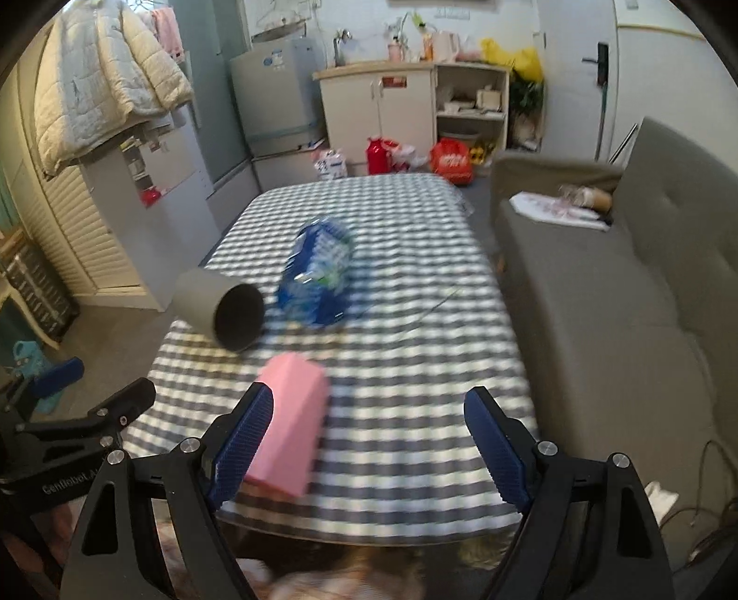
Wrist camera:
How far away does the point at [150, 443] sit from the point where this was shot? roughly 199 mm
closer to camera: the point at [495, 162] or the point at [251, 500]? the point at [251, 500]
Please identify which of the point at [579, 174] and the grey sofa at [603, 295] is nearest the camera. the grey sofa at [603, 295]
